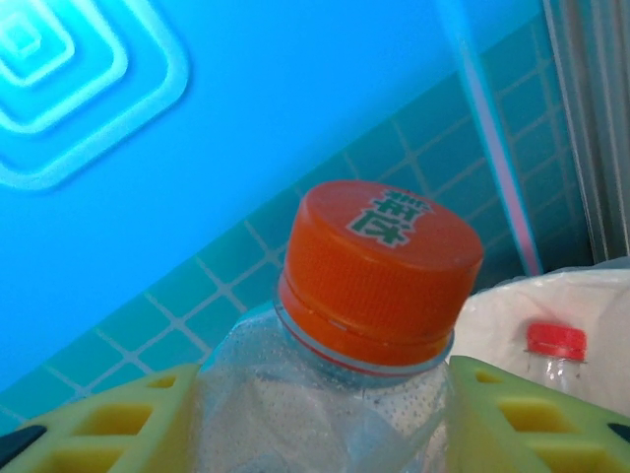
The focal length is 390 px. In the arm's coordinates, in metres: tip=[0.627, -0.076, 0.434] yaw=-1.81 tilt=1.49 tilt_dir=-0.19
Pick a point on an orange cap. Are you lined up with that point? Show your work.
Orange cap: at (379, 271)
Where the gripper would land if lowered vertically: (322, 383)
Gap right in the image ~ 0.028 m
Gap up in the image ~ -0.011 m, after correcting for the viewing angle (in raw pixels, the point is above the landing spot)
Image right, in the arm's axes = (cos(yaw), sin(yaw)) = (cos(-1.81), sin(-1.81)) = (-0.237, -0.972)
Image up, in the arm's axes = (-sin(yaw), cos(yaw)) = (0.972, -0.237)
Move = gap right * image right + gap up * image up = 0.028 * (-0.237, -0.972) + (-0.011) * (0.972, -0.237) = (-0.017, -0.025) m
Goal = tip + move = (0.627, -0.076) + (-0.017, -0.025) = (0.610, -0.101) m
Length of the move = sqrt((-0.017)**2 + (-0.025)**2) = 0.030 m
Lined up (within 0.02 m)? 0.030 >= 0.02, so no
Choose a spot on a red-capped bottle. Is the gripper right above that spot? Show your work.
Red-capped bottle: at (557, 345)
Where the gripper would land if lowered vertically: (322, 383)
Gap right in the image ~ 0.075 m
Gap up in the image ~ 0.098 m
Image right, in the arm's axes = (cos(yaw), sin(yaw)) = (cos(-1.81), sin(-1.81)) = (-0.237, -0.972)
Image up, in the arm's axes = (-sin(yaw), cos(yaw)) = (0.972, -0.237)
Move = gap right * image right + gap up * image up = 0.075 * (-0.237, -0.972) + 0.098 * (0.972, -0.237) = (0.077, -0.096) m
Goal = tip + move = (0.627, -0.076) + (0.077, -0.096) = (0.704, -0.172) m
Length of the move = sqrt(0.077**2 + (-0.096)**2) = 0.123 m
Lined up (within 0.02 m)? 0.123 >= 0.02, so no
